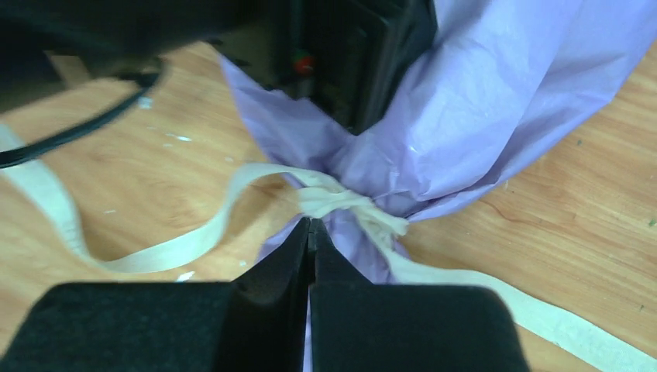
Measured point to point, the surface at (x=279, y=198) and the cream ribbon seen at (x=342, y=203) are 62 millimeters apart.
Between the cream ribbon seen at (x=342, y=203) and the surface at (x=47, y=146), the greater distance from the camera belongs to the cream ribbon seen at (x=342, y=203).
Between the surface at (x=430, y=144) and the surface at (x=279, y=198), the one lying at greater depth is the surface at (x=279, y=198).
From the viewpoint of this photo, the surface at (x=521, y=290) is 216 millimeters away.
